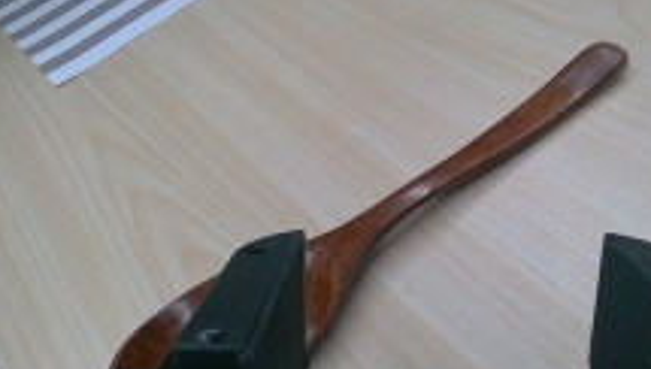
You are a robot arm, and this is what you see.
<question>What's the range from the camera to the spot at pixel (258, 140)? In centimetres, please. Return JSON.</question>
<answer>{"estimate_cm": 25}</answer>
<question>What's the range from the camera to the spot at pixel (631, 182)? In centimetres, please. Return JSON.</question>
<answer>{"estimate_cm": 18}</answer>
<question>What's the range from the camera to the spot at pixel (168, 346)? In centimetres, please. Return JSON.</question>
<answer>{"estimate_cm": 18}</answer>
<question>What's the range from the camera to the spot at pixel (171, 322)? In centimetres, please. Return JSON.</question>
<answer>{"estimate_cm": 18}</answer>
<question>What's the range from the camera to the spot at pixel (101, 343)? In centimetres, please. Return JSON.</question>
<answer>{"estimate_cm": 20}</answer>
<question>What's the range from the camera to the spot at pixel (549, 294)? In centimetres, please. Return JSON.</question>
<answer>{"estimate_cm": 17}</answer>
